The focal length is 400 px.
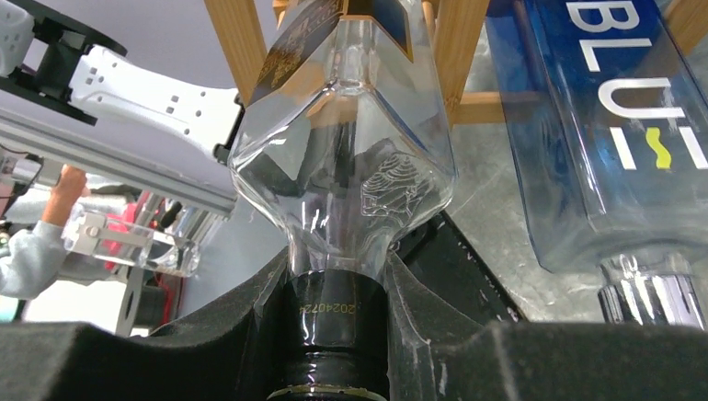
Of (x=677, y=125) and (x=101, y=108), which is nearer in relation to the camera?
(x=677, y=125)

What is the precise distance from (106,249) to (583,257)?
688 millimetres

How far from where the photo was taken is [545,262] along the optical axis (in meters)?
0.17

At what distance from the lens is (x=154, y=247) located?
67.3cm

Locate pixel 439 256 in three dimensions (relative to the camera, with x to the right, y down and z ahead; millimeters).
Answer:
(68, 44, 314)

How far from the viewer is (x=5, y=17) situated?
0.32 m

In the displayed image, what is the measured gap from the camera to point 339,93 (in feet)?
0.38

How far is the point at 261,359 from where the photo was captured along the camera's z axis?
90mm

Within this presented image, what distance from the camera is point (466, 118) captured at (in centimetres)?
24.6

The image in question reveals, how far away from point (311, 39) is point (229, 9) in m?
0.07

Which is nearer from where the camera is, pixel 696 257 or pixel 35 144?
pixel 696 257

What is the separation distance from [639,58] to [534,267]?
138mm

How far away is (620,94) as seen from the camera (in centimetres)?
15.7

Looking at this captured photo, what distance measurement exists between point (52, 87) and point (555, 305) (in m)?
0.45

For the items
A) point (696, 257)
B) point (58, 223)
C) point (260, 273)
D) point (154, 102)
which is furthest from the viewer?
point (58, 223)

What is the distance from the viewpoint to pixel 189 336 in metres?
0.07

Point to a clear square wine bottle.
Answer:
(344, 171)

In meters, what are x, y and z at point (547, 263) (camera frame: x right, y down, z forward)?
(0.083, 0.027, 0.171)
